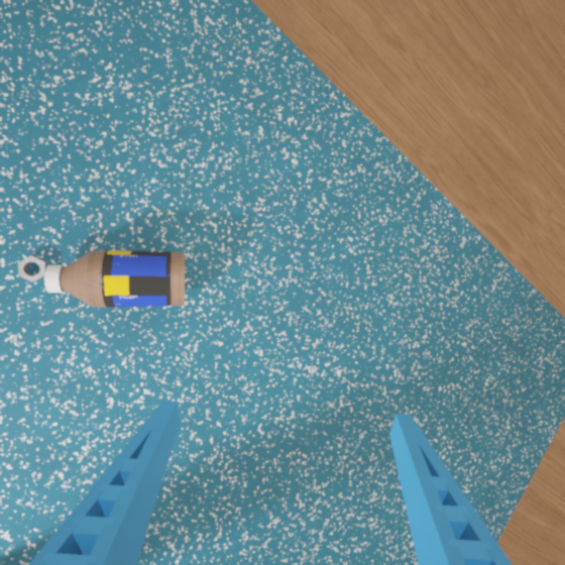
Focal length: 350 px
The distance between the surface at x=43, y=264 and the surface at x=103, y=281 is 0.089 m.
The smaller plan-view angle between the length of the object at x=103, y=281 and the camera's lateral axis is 0°.
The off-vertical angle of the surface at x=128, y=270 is 73°.
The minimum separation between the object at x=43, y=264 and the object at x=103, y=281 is 0.011 m.
